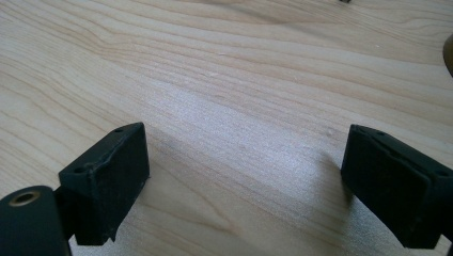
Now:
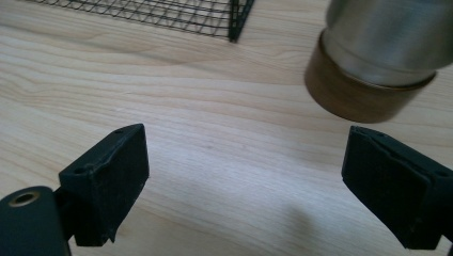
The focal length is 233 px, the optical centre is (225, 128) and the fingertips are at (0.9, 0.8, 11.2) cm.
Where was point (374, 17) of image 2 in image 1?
out of view
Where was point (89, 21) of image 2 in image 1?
out of view
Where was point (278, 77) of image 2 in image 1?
[408, 52]
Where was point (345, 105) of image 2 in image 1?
out of view
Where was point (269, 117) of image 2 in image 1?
[402, 105]
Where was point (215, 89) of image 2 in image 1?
[328, 60]
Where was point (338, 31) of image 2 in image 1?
out of view
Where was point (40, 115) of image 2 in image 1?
[121, 73]
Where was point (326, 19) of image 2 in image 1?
out of view
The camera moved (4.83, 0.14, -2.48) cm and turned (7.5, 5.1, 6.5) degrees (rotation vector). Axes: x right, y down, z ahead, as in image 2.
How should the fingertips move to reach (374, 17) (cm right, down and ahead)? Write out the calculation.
Match in image 1: out of view, so can't triangulate
Depth by eye ≈ 10.3 cm
Right of the camera = (x − centre x) × depth / focal length = (374 − 225) × 10.3 / 233 = 6.6 cm
Down from the camera = (y − centre y) × depth / focal length = (17 − 128) × 10.3 / 233 = -4.9 cm
Offset = (right, down, depth) − fingertips = (6.6, -4.9, 10.3) − (0.9, 0.8, 11.2) = (5.7, -5.7, -0.9) cm
Between the fingers? no
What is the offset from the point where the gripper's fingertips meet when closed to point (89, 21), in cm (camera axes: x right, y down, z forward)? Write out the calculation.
Match in image 1: out of view, so can't triangulate
Depth by eye ≈ 20.3 cm
Right of the camera ≈ -12.0 cm
Down from the camera ≈ -9.5 cm
Offset = (right, down, depth) − fingertips = (-12.0, -9.5, 20.3) − (0.9, 0.8, 11.2) = (-12.9, -10.3, 9.1) cm
Between the fingers? no
